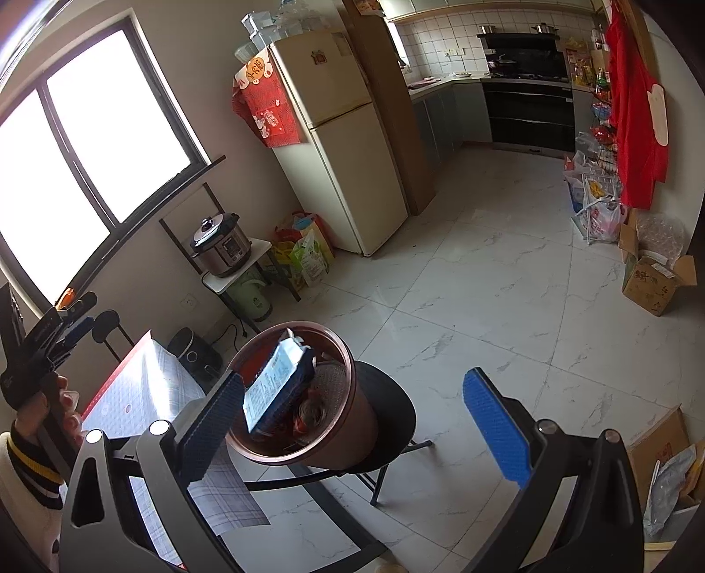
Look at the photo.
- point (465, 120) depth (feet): 7
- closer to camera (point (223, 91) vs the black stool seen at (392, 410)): black stool seen at (392, 410)
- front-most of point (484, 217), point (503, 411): point (503, 411)
